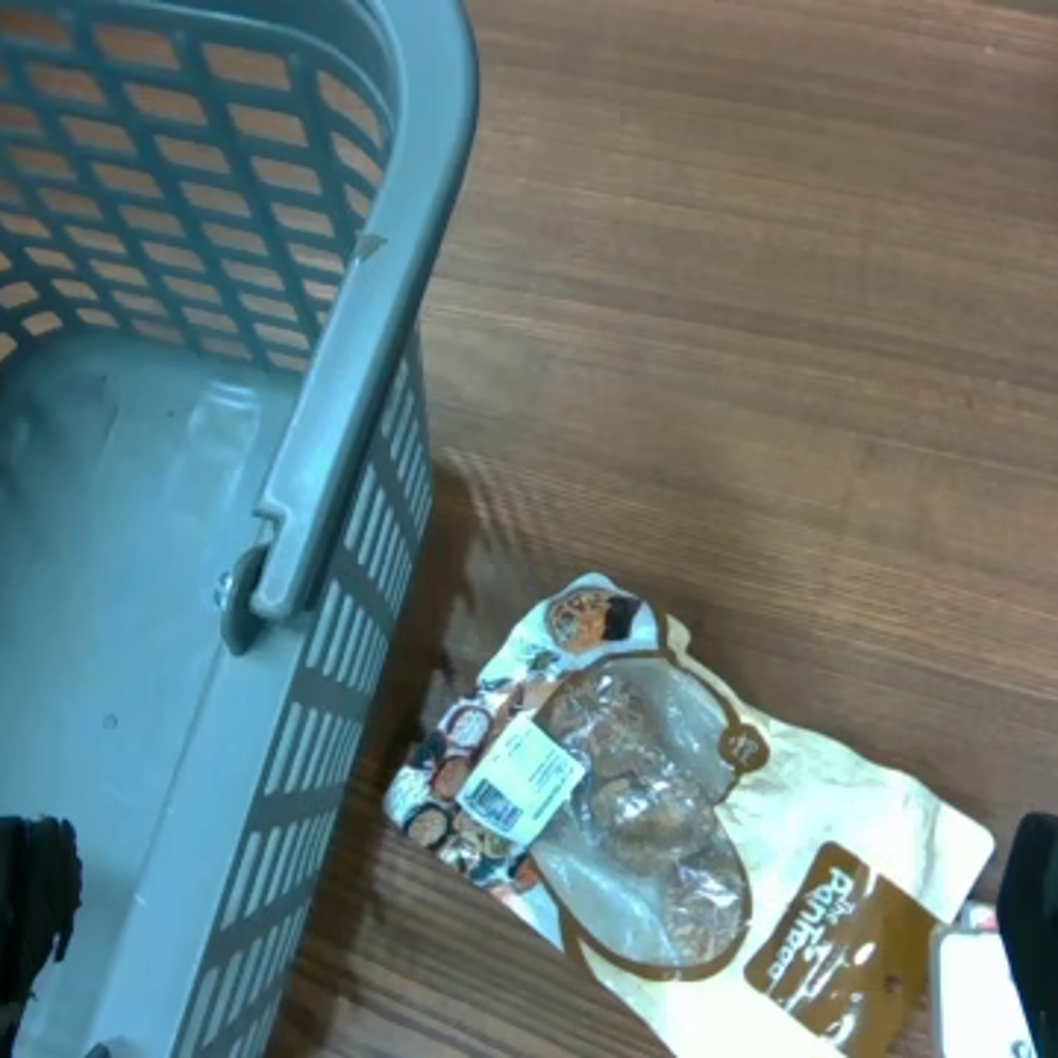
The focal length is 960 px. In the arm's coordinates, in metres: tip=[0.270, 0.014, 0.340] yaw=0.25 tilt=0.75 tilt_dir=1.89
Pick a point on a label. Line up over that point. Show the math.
Label: at (521, 780)
Spot straight below the gripper: (567, 829)
Offset right in the image: about -0.021 m
Offset up in the image: about 0.021 m
Image right, in the arm's axes = (cos(yaw), sin(yaw)) = (cos(0.25), sin(0.25)) = (0.969, 0.247)
Image up, in the arm's axes = (-sin(yaw), cos(yaw)) = (-0.247, 0.969)
Move = offset right * image right + offset up * image up = -0.021 * (0.969, 0.247) + 0.021 * (-0.247, 0.969) = (-0.026, 0.015) m
Target = tip + move = (0.270, 0.014) + (-0.026, 0.015) = (0.244, 0.029) m
Length of the move = sqrt((-0.026)^2 + 0.015^2) = 0.030 m
Already lined up (within 0.02 m)? 0.030 >= 0.02, so no
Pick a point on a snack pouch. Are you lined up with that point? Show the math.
Snack pouch: at (739, 865)
Spot straight below the gripper: (567, 829)
Offset right in the image: about 0.073 m
Offset up in the image: about -0.013 m
Image right, in the arm's axes = (cos(yaw), sin(yaw)) = (cos(0.25), sin(0.25)) = (0.969, 0.247)
Image up, in the arm's axes = (-sin(yaw), cos(yaw)) = (-0.247, 0.969)
Move = offset right * image right + offset up * image up = 0.073 * (0.969, 0.247) + (-0.013) * (-0.247, 0.969) = (0.074, 0.005) m
Target = tip + move = (0.270, 0.014) + (0.074, 0.005) = (0.344, 0.019) m
Length of the move = sqrt(0.074^2 + 0.005^2) = 0.074 m
Lined up (within 0.02 m)? 0.074 >= 0.02, so no
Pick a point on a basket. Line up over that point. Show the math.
Basket: at (13, 239)
Spot straight below the gripper: (567, 829)
Offset right in the image: about -0.239 m
Offset up in the image: about 0.241 m
Image right, in the arm's axes = (cos(yaw), sin(yaw)) = (cos(0.25), sin(0.25)) = (0.969, 0.247)
Image up, in the arm's axes = (-sin(yaw), cos(yaw)) = (-0.247, 0.969)
Move = offset right * image right + offset up * image up = -0.239 * (0.969, 0.247) + 0.241 * (-0.247, 0.969) = (-0.291, 0.174) m
Target = tip + move = (0.270, 0.014) + (-0.291, 0.174) = (-0.021, 0.188) m
Length of the move = sqrt((-0.291)^2 + 0.174^2) = 0.339 m
Already lined up (within 0.02 m)? 0.339 >= 0.02, so no
